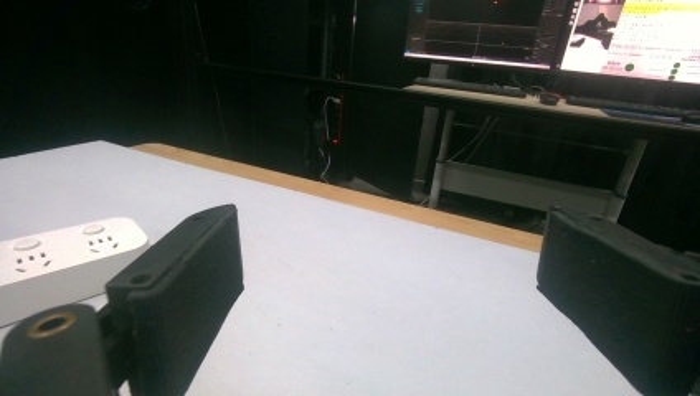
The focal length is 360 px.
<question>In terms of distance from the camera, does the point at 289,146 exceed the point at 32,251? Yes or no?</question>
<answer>Yes.</answer>
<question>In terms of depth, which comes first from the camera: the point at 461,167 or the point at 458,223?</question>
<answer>The nearer one is the point at 458,223.</answer>
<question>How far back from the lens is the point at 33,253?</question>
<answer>Approximately 0.27 m.</answer>
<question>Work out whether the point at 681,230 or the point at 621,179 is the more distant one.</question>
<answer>The point at 681,230 is the more distant one.</answer>
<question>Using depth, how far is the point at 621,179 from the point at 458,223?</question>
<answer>It comes to 1.45 m.</answer>
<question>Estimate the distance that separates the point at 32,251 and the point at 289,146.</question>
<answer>My estimate is 1.55 m.</answer>
